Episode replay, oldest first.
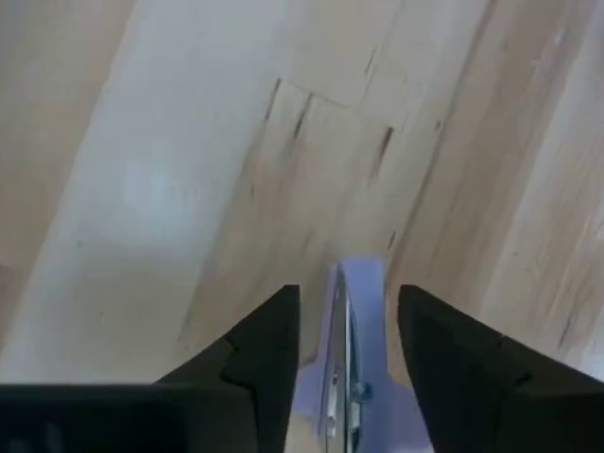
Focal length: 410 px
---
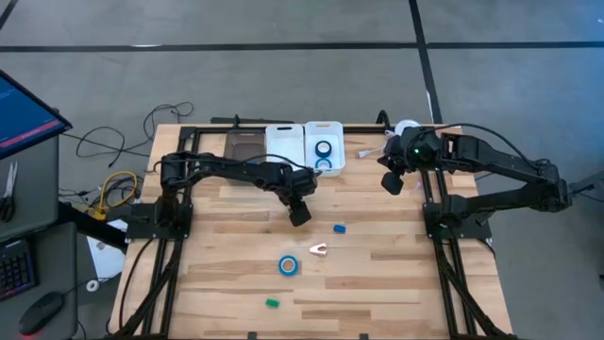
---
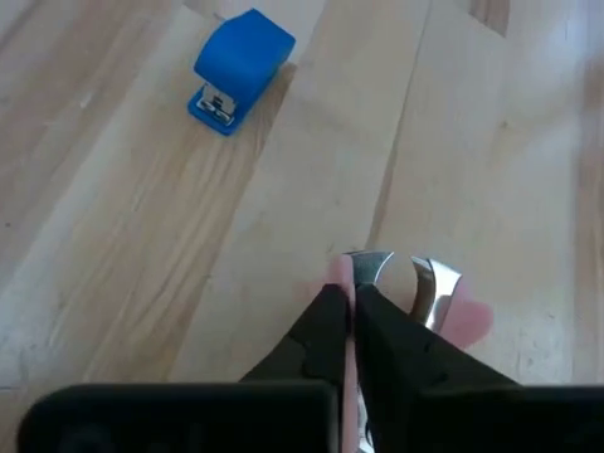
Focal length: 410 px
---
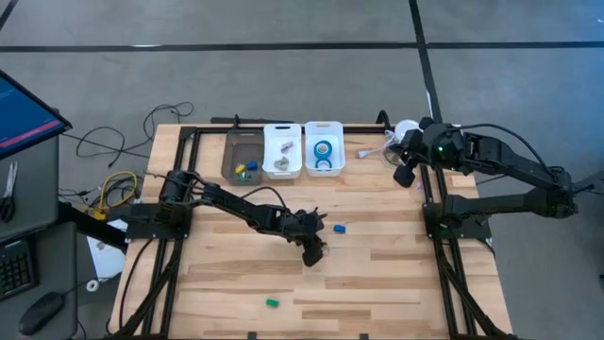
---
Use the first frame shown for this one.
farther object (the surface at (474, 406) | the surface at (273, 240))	surface at (273, 240)
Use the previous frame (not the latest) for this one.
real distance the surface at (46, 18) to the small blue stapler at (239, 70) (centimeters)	6
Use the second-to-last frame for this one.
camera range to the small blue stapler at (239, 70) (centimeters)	11
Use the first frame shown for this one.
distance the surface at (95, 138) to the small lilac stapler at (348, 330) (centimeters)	9
